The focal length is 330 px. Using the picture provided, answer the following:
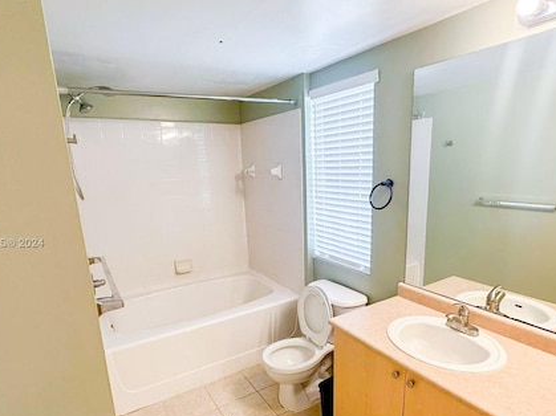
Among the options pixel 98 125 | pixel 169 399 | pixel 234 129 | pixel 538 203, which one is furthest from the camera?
pixel 234 129

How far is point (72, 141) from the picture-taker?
88.8 inches

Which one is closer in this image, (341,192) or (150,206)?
(341,192)

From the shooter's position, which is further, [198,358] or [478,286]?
[198,358]

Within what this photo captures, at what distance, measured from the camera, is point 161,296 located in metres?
3.17

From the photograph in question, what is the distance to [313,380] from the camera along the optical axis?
212cm

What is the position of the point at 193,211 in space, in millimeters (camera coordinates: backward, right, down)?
(-3369, -821, 61)

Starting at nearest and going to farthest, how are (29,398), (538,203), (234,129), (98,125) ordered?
(29,398)
(538,203)
(98,125)
(234,129)

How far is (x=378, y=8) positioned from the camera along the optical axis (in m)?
1.56

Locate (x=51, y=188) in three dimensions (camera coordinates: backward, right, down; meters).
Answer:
(-0.55, -0.35, -0.02)

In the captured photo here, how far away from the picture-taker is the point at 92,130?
291 centimetres

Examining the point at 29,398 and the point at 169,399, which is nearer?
the point at 29,398

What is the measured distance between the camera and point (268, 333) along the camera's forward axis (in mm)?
2681

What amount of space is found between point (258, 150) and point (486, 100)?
81.1 inches

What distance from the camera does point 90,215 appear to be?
9.56ft

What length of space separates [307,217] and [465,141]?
1.34m

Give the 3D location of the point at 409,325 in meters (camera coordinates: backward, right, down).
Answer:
(-1.52, 0.64, 0.57)

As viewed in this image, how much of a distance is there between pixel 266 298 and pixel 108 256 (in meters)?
1.44

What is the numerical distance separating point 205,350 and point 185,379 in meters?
0.24

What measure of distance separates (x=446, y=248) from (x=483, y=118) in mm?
647

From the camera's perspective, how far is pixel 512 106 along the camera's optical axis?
1419 millimetres

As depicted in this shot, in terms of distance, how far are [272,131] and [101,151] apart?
143 centimetres

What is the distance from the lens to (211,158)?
343cm
